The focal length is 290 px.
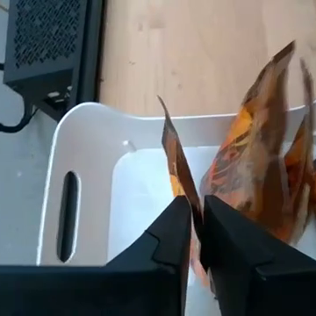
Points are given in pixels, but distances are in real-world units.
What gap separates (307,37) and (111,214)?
23.2 cm

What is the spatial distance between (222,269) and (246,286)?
0.022 meters

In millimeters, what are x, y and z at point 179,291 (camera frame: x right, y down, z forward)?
(5, 31, 66)

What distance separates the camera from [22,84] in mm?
681

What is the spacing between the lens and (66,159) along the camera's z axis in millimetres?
185

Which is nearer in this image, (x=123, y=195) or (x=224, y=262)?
(x=224, y=262)

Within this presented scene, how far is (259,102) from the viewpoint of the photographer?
127 millimetres

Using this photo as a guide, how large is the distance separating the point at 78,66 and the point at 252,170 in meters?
0.209

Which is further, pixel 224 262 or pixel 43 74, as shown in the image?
pixel 43 74

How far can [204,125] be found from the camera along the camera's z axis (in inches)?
7.87

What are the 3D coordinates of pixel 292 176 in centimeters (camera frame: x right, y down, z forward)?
(6.5, 0.9, 13.4)

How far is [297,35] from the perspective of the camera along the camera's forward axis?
0.251m

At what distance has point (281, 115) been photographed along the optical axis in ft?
0.393

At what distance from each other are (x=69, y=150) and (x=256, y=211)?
126 mm

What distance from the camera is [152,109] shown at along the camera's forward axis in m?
0.260

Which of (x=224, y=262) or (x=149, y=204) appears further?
(x=149, y=204)

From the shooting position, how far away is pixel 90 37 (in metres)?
0.280

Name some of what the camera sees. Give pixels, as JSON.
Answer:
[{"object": "dark brown packet", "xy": [177, 171]}]
